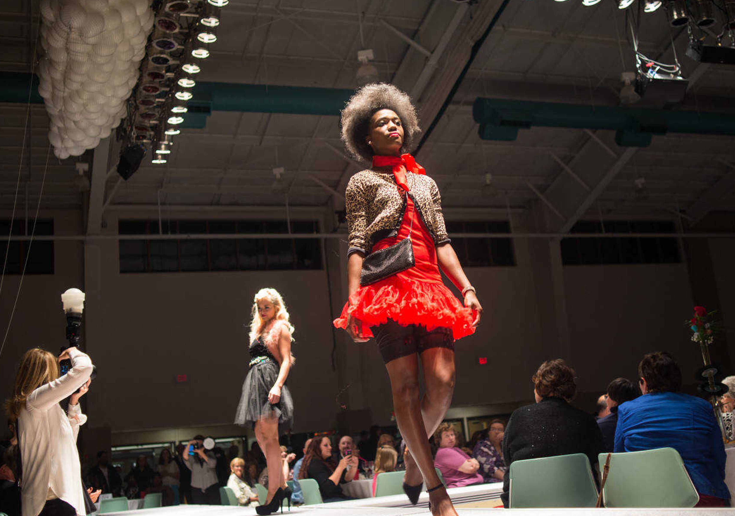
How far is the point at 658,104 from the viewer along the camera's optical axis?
8399 millimetres

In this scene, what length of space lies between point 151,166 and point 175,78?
17.7 feet

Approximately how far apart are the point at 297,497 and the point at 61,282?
9.43 m

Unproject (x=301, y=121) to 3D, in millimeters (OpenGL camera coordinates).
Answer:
(-1101, 2275, -12164)

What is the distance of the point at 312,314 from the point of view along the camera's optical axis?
1492 cm

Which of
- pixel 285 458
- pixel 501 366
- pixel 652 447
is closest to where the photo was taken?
pixel 652 447

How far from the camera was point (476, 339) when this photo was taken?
15.5m

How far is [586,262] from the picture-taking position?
16.4 metres

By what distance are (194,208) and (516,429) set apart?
12.2 m

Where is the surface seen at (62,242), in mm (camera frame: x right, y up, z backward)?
(-5772, 293, -13941)

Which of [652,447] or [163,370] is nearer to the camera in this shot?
[652,447]

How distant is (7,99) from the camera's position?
29.0 ft

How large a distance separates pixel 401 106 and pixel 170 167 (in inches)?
440

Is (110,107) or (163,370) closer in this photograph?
(110,107)

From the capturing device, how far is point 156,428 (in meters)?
13.7

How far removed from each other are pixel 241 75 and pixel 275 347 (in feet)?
24.8

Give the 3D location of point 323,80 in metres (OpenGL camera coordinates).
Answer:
(-0.65, 2.63, -10.83)

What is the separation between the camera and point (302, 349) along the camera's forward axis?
14756 millimetres

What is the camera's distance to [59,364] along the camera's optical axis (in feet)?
10.2

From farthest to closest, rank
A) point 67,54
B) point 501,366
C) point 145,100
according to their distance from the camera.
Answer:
point 501,366, point 145,100, point 67,54

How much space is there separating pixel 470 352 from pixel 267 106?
25.3 ft

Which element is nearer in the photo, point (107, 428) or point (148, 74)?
point (148, 74)

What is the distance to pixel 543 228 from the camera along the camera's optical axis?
1552 cm
